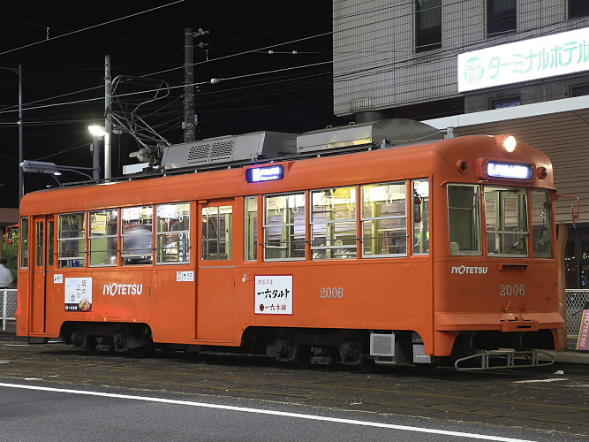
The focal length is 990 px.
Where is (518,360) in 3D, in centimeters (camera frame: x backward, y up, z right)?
(-1471, -207, 334)

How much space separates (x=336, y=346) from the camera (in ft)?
47.6

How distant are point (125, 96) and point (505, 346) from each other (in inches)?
889

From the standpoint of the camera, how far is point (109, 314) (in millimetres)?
17849

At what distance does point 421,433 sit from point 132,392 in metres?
4.39

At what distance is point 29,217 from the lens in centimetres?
1996

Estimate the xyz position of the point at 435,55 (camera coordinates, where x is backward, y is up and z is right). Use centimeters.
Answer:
(-2694, 452, 386)

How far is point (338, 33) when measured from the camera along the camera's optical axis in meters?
29.4

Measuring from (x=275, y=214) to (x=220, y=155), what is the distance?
220cm

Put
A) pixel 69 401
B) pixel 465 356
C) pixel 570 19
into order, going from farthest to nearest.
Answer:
1. pixel 570 19
2. pixel 465 356
3. pixel 69 401

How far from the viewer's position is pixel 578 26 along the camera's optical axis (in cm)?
2355

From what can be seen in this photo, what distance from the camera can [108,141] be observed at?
2887cm

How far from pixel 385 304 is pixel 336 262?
1.07m

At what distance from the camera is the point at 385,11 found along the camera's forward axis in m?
28.4

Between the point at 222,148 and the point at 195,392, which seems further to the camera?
the point at 222,148

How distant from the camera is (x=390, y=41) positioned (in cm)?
2808

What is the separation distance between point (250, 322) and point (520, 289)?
13.9 ft

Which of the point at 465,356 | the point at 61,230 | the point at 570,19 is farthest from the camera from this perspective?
the point at 570,19

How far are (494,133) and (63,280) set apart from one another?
28.8 ft

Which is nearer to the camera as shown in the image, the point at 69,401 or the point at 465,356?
the point at 69,401

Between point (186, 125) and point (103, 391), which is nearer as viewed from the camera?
point (103, 391)

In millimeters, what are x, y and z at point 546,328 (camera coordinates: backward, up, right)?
(-13667, -1487, 3487)

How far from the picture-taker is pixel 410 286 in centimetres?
1313
